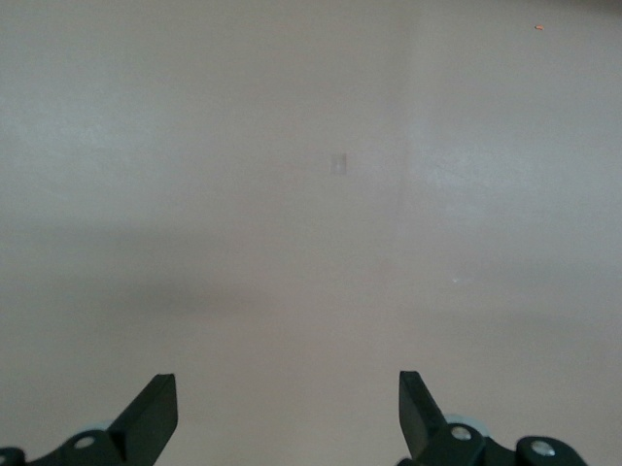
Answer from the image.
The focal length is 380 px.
Operator: Distance from the surface at (330, 321) to the surface at (277, 151)? Roughly is fine.
Robot: roughly 260 mm
Operator: Please report the distance between the lens and the surface at (330, 321). Roughly is fine.
Robot: roughly 563 mm
Operator: Give me the range from the camera to the surface at (463, 167). Roughly is fine.
Robot: roughly 544 mm
Operator: How far is the surface at (568, 93) from me, looking through this camera? Roughly is fine.
Robot: roughly 538 mm
Operator: Estimate the distance between the camera and the surface at (204, 179). Roughly is fine.
Robot: roughly 532 mm
Operator: How far is the surface at (277, 151) from where the picture was taken? Roughly is fine.
Robot: roughly 531 mm
Operator: please estimate depth for the surface at (512, 360)
Roughly is fine.
Robot: roughly 582 mm
